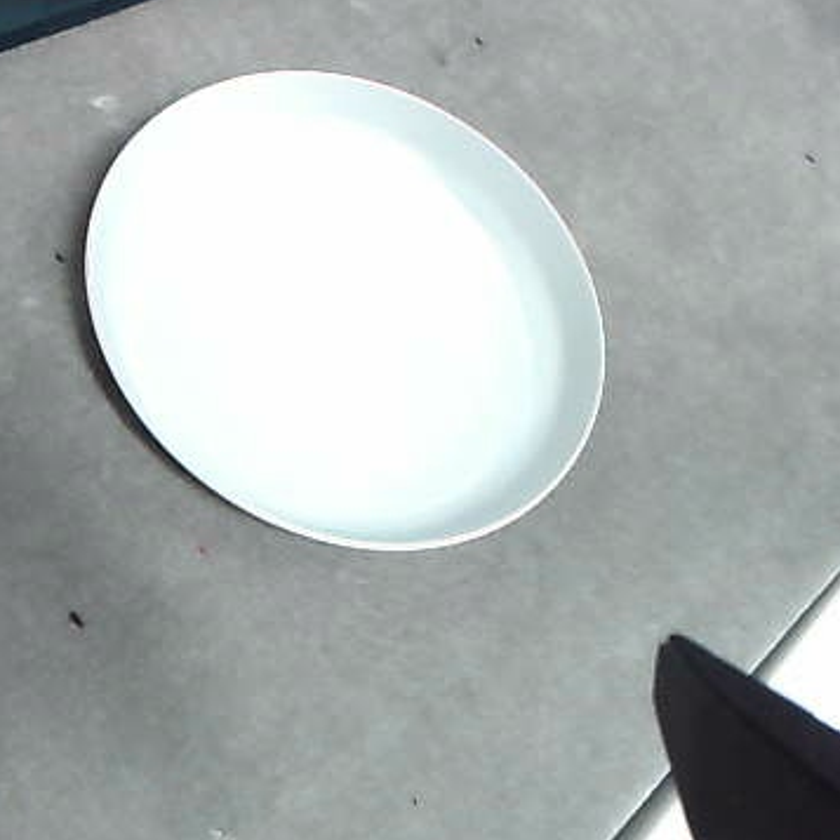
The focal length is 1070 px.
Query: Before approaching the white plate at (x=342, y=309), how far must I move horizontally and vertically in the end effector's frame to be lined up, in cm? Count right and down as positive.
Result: (1.0, 2.6)
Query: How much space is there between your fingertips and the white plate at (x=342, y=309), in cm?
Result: 26.5
